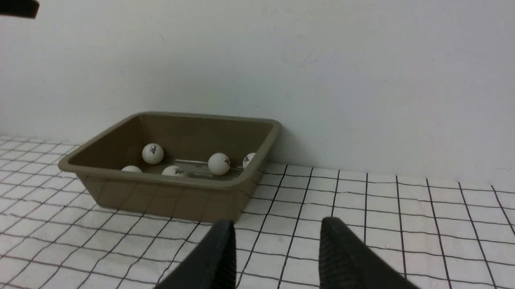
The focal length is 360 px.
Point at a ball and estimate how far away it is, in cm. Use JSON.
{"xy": [219, 163], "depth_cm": 63.7}
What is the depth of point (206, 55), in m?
0.630
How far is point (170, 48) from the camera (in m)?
0.643
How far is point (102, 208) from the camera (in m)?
0.590
